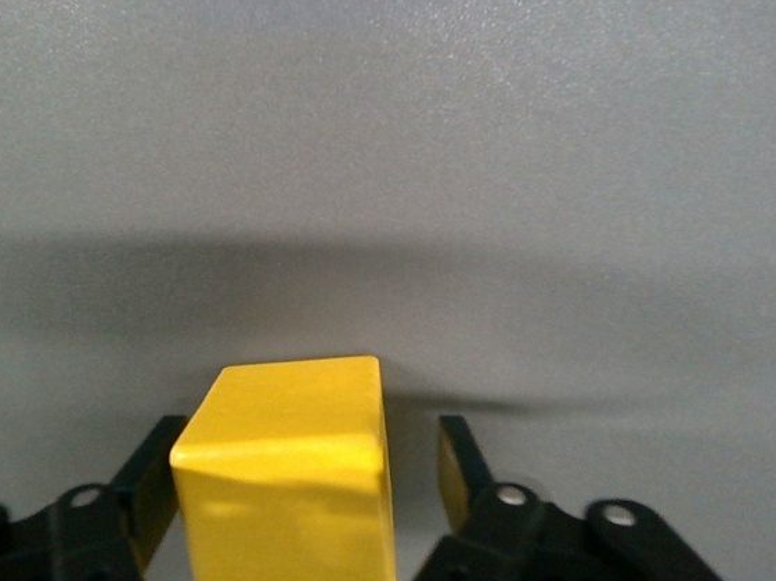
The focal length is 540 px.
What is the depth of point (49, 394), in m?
0.174
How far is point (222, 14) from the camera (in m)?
0.151
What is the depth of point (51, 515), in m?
0.106
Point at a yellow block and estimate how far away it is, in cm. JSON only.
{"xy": [280, 462], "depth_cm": 11.5}
